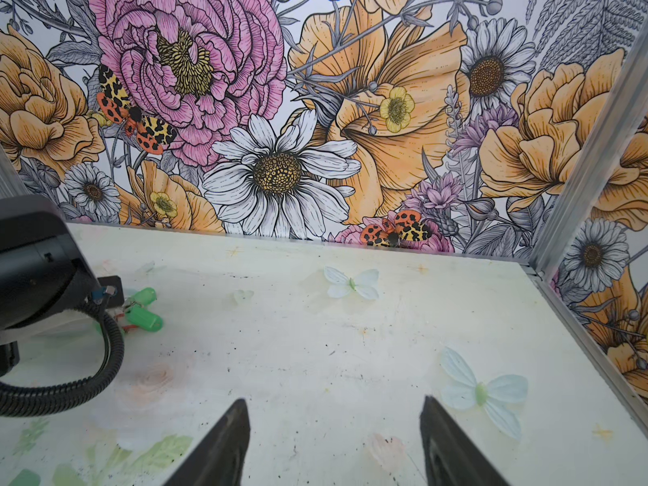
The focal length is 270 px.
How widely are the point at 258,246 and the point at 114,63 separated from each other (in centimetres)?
39.6

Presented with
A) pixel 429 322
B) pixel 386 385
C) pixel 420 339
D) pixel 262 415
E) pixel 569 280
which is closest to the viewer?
pixel 262 415

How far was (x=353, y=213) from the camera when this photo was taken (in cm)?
59.1

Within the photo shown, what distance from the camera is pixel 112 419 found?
0.294 m

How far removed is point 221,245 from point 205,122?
8.91 inches

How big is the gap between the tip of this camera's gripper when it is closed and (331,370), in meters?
0.270

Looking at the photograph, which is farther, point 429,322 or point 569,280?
point 569,280

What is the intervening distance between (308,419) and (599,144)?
0.609 meters

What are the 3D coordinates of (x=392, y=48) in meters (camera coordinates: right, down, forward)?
(0.110, -0.289, 0.447)

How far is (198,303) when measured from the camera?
0.445 m

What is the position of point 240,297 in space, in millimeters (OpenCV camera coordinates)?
(-138, 86, 454)

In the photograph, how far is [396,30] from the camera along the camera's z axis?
435 millimetres

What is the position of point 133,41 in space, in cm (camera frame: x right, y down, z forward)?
(-32.7, -32.3, 50.0)

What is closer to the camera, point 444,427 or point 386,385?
point 444,427

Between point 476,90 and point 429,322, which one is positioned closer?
point 429,322

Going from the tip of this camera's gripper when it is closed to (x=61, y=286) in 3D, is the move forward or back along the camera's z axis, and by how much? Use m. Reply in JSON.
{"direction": "forward", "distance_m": 0.101}

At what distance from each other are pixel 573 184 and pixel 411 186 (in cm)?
28.8

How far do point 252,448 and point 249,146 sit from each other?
47.6cm

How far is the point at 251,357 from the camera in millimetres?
360

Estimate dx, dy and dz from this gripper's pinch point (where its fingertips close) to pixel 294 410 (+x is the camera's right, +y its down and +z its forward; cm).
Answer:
(-3.5, 12.3, 21.0)

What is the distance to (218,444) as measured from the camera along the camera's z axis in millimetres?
67

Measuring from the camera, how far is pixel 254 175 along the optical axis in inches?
22.92

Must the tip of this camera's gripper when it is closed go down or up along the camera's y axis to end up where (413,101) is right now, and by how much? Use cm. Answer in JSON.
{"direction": "up", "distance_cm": 28.1}

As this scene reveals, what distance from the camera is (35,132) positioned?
0.610 meters

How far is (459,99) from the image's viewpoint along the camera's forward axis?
464mm

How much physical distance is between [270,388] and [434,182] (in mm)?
447

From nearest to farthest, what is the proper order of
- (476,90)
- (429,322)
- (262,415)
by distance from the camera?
(262,415) < (429,322) < (476,90)
